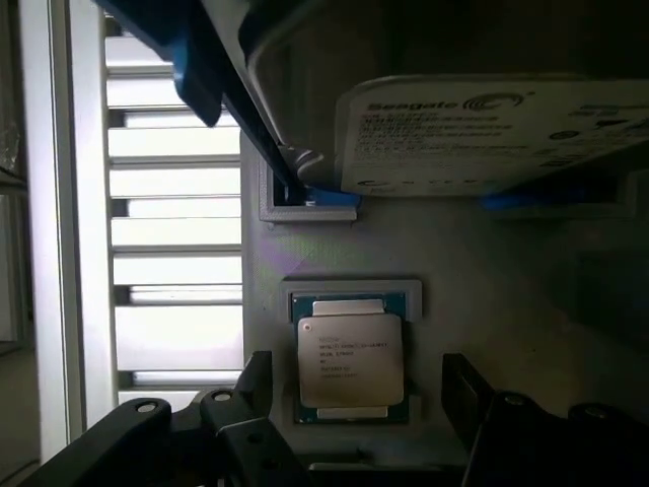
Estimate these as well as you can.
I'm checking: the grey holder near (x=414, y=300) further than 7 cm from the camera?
Yes

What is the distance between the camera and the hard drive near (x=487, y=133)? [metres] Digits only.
0.072

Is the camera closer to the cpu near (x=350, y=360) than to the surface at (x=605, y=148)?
No

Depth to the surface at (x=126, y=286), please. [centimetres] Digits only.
18.3

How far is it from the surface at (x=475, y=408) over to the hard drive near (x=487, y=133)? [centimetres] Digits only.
7.8

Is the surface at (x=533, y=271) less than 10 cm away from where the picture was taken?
No

